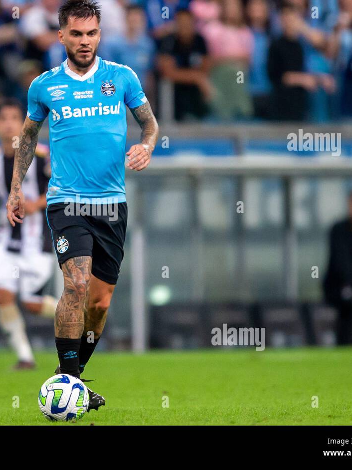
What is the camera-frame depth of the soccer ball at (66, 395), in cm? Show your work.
Edges: (37, 397), (89, 397)
Real size across the view ≈ 31.7 cm
Apparent size = 89 - 37 = 52 px
Focal length ≈ 1070 px
Depth = focal length × real size / apparent size = 1070 × 31.7 / 52 = 652.3 cm
